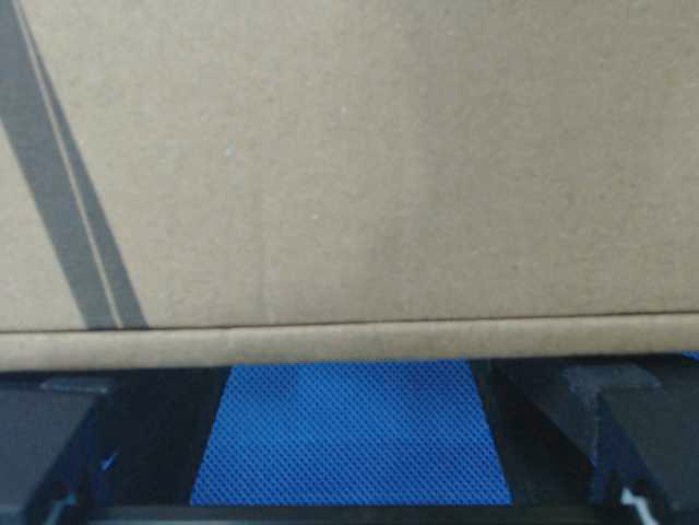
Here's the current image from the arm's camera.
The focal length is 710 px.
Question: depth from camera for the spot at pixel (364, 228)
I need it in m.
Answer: About 0.084 m.

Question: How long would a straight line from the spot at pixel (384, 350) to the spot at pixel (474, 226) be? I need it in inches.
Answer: About 0.8 in.

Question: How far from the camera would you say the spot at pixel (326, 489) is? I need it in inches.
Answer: About 7.1 in.

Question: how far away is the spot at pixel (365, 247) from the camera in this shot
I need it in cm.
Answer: About 8.5 cm.

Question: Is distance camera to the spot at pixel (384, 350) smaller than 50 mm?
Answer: No.

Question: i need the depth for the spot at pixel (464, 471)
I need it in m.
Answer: About 0.180 m.

